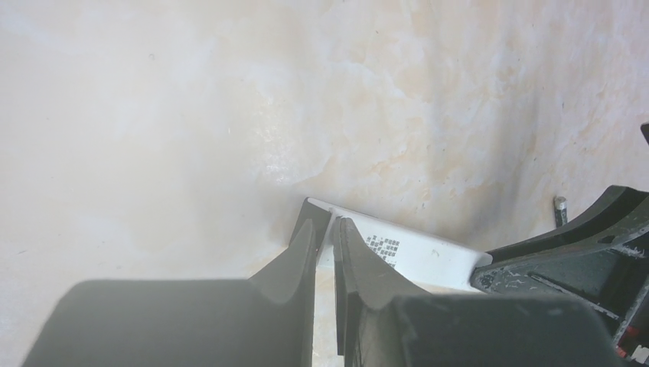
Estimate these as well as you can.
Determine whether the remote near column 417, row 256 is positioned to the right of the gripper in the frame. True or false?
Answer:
True
